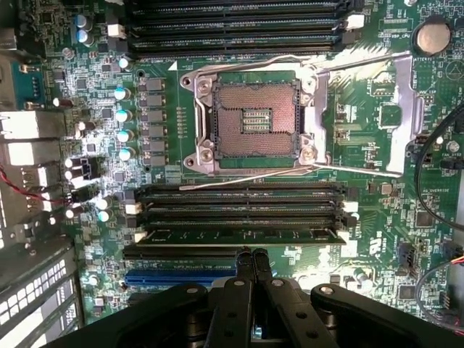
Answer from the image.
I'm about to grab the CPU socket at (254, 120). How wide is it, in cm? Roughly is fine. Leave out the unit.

6

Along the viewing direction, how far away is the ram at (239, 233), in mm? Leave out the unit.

198

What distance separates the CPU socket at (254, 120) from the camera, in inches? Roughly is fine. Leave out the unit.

8

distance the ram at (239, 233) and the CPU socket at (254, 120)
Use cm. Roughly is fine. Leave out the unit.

8

